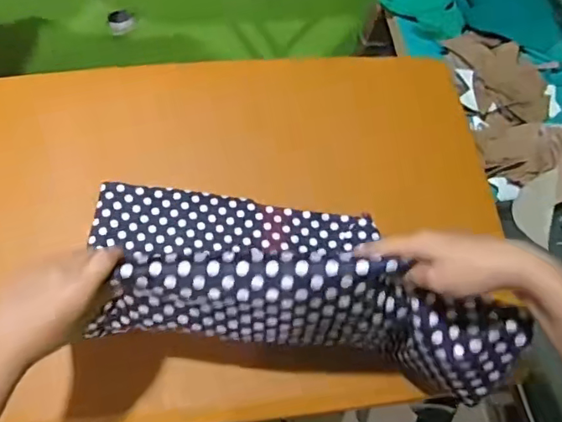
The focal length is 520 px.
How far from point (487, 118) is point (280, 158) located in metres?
0.35

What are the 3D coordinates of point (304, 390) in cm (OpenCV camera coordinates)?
(2.6, 21.5, 62.6)

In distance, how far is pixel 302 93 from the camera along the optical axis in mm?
812

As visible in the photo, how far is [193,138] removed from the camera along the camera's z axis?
83.2 centimetres

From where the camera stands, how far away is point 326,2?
1197 mm

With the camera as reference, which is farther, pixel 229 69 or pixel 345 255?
pixel 229 69

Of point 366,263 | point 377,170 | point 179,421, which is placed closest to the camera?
point 366,263

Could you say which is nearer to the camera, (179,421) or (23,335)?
(23,335)

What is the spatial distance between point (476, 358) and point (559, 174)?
0.43 meters

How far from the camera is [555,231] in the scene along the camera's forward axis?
2.701 feet

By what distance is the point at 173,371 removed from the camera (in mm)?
596

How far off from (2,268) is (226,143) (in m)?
0.38

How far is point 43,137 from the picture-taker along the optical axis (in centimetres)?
72.8

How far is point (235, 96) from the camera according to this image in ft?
2.71

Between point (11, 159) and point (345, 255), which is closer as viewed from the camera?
point (345, 255)

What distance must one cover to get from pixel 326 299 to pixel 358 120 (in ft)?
1.36

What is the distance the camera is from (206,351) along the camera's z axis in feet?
2.01

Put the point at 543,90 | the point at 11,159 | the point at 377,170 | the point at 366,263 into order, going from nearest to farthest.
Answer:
the point at 366,263, the point at 11,159, the point at 377,170, the point at 543,90

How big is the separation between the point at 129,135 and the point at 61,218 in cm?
16.5

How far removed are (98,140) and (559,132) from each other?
715 mm

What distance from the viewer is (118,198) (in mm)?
648

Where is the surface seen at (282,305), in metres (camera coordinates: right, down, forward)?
(-0.001, 0.082, 0.451)

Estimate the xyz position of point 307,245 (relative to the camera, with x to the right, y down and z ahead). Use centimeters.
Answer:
(3.1, 4.4, 66.7)
